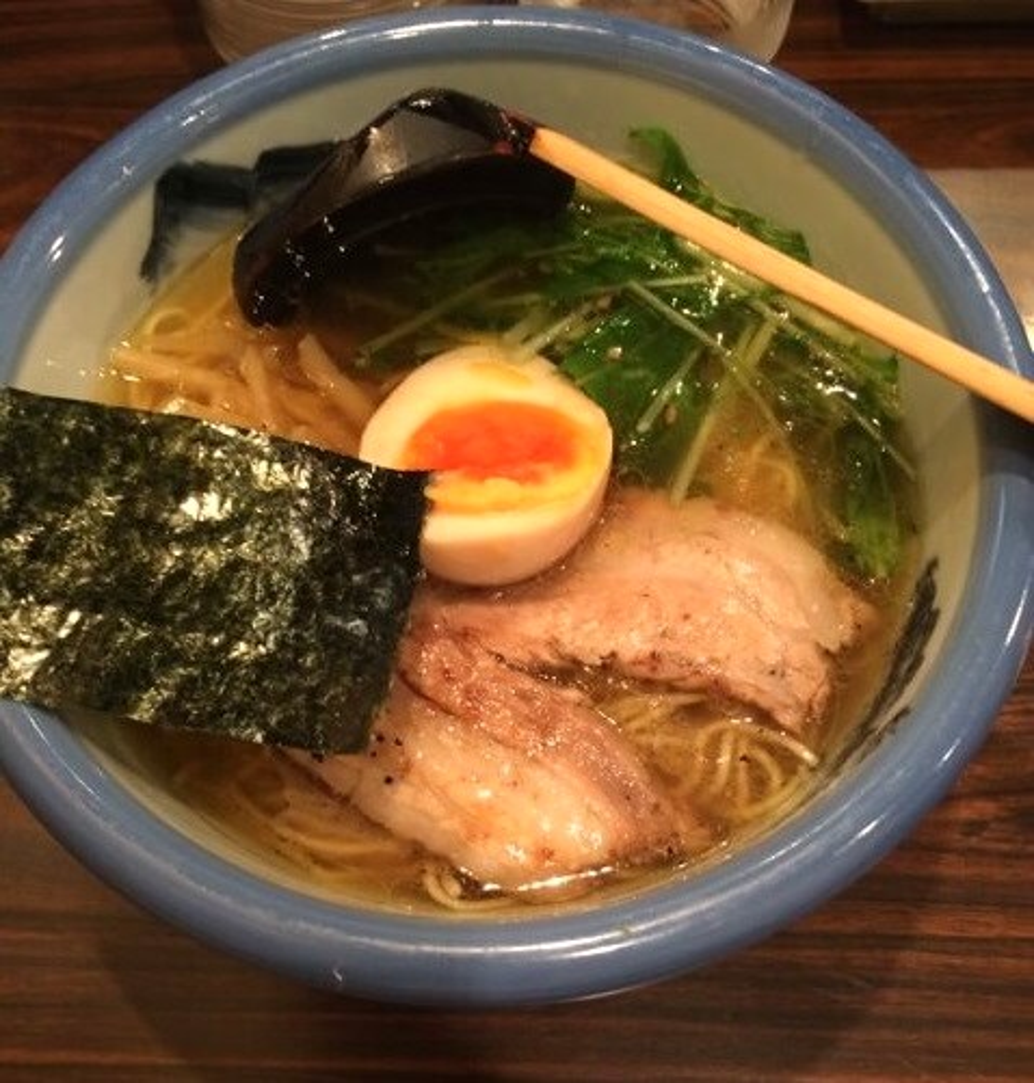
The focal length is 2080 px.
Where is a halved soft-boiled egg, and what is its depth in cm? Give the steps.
Pixel: (496, 461)
Endpoints: (429, 362), (559, 558)
Apparent size = √((559 − 429)² + (558 − 362)²) = 235 px
Physical size ≈ 4.4 cm
Distance from the camera = focal length × physical size / apparent size = 2080 × 4.4 / 235 = 38.9 cm
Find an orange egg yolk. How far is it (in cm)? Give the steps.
Pixel: (496, 442)
Endpoints: (407, 444), (582, 439)
Apparent size = √((582 − 407)² + (444 − 439)²) = 175 px
Physical size ≈ 3.3 cm
Distance from the camera = focal length × physical size / apparent size = 2080 × 3.3 / 175 = 39.2 cm
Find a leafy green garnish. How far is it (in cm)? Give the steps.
Pixel: (667, 344)
Endpoints: (399, 236), (909, 465)
Apparent size = √((909 − 399)² + (465 − 236)²) = 559 px
Physical size ≈ 11.1 cm
Distance from the camera = focal length × physical size / apparent size = 2080 × 11.1 / 559 = 41.3 cm
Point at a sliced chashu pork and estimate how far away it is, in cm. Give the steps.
Pixel: (678, 606)
Endpoints: (422, 593), (868, 614)
Apparent size = √((868 − 422)² + (614 − 593)²) = 446 px
Physical size ≈ 8.2 cm
Distance from the camera = focal length × physical size / apparent size = 2080 × 8.2 / 446 = 38.2 cm
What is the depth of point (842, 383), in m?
0.404
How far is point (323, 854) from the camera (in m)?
0.360
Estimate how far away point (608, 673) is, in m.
0.379
